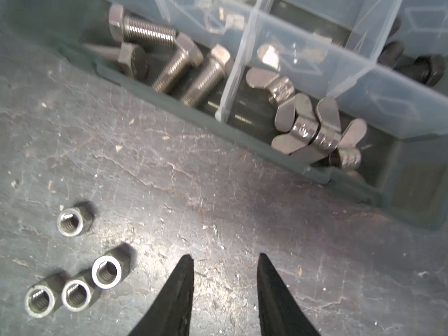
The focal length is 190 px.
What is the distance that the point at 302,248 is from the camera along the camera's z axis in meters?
0.159

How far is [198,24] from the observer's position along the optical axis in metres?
0.132

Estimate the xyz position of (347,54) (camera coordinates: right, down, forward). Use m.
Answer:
(0.070, -0.060, 0.103)

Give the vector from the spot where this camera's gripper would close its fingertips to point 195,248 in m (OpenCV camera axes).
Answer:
(-0.024, 0.016, 0.065)

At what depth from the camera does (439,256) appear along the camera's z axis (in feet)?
0.514

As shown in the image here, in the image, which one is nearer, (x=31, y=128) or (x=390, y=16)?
(x=390, y=16)

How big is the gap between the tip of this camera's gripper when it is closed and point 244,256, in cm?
7.0

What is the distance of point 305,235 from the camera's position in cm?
15.9

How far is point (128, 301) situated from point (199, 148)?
5.27 inches

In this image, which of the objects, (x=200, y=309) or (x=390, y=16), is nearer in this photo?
(x=390, y=16)

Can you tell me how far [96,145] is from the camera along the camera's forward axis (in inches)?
6.49

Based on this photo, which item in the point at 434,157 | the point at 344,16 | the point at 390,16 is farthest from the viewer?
the point at 344,16

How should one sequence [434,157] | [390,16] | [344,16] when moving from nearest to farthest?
1. [390,16]
2. [434,157]
3. [344,16]

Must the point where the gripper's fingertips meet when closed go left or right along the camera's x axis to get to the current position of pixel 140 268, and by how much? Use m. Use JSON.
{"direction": "left", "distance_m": 0.070}

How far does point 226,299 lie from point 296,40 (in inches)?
7.23

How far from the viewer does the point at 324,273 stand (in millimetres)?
158

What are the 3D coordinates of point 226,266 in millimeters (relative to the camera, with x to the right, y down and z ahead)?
(2, 76, 160)

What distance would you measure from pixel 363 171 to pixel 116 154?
210mm

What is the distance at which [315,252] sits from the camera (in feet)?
0.521

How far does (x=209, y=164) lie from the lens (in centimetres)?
16.2

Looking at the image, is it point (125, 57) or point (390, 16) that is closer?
point (390, 16)

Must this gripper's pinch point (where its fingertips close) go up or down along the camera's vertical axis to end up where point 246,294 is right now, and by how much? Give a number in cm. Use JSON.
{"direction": "down", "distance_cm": 5.1}

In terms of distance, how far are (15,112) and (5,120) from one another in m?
0.011

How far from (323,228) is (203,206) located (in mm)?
103

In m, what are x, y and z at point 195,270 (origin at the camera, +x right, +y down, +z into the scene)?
(-0.024, 0.080, 0.161)

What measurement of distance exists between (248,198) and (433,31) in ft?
0.579

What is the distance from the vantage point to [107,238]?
16.3 centimetres
